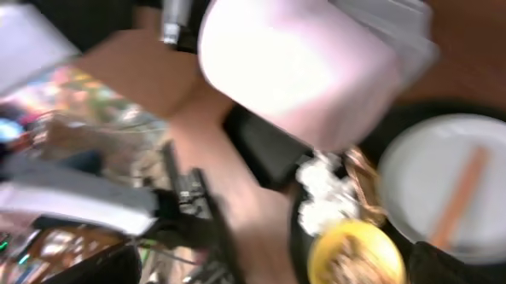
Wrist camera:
Q: In a horizontally flipped, selfie-style version of this photo, is the yellow bowl seen at [363, 230] on the right or left?
A: left
Q: The white plate seen at [501, 231] should sit in the middle of the final image. Trimming is not allowed, only adding canvas: which side, left or right?
A: right
